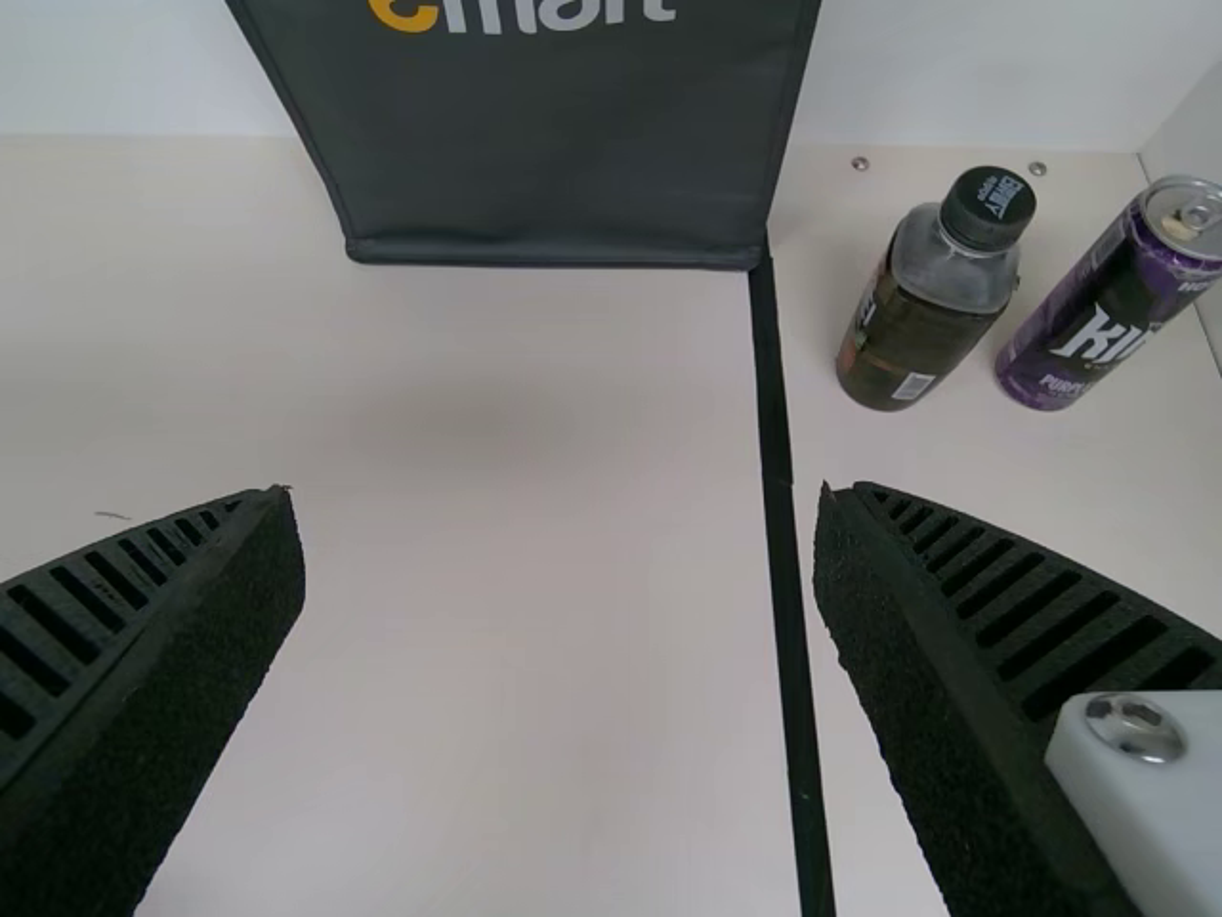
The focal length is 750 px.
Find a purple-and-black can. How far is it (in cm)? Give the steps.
Position in the image: (1117, 295)
Edges: (1081, 256), (1155, 331)
Apparent span = sqrt((1155 - 1081)^2 + (331 - 256)^2) = 105 px
Actual span: about 5.6 cm
Depth = focal length * actual span / apparent span = 750 * 5.6 / 105 = 40.0 cm
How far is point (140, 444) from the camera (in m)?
0.480
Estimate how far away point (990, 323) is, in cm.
39.9
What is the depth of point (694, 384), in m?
0.502
